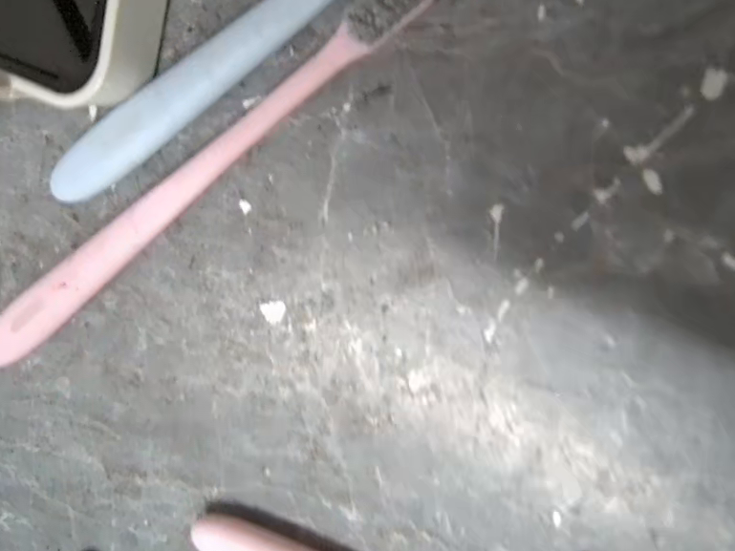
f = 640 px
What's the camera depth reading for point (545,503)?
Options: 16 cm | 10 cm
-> 16 cm
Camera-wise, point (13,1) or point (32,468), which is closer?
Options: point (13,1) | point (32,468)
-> point (13,1)
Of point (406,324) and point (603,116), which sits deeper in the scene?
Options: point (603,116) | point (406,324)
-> point (406,324)
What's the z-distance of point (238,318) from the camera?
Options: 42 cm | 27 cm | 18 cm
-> 18 cm
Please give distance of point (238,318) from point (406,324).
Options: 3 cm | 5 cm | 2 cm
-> 5 cm
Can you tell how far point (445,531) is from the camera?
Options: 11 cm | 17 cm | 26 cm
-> 17 cm
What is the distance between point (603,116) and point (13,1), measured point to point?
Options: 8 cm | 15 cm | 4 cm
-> 15 cm
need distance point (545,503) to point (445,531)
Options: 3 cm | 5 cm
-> 3 cm
